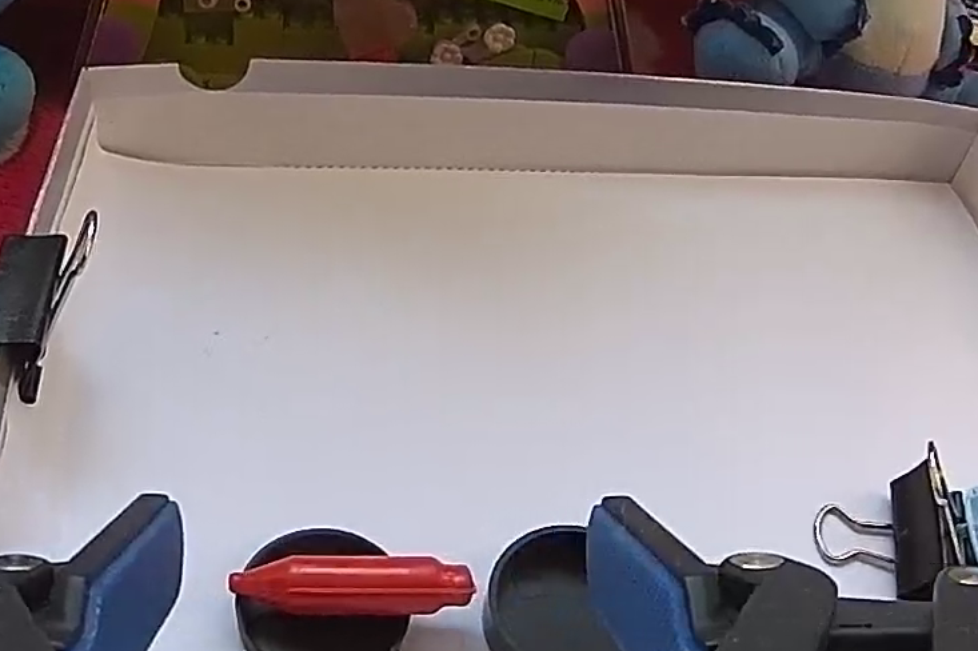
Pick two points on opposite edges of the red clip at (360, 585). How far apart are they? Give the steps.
Physical span ≈ 4.6 cm
Edge pixels: (230, 585), (474, 585)
Apparent span = 474 - 230 = 244 px
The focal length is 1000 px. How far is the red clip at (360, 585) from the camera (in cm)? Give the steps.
Depth = focal length × physical span / apparent span = 1000 × 4.6 / 244 = 18.9 cm
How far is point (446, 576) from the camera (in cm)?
18.2
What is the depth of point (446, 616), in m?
0.194
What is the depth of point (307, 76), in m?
0.284
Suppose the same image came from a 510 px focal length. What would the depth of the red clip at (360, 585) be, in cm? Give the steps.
Depth = focal length × physical span / apparent span = 510 × 4.6 / 244 = 9.6 cm
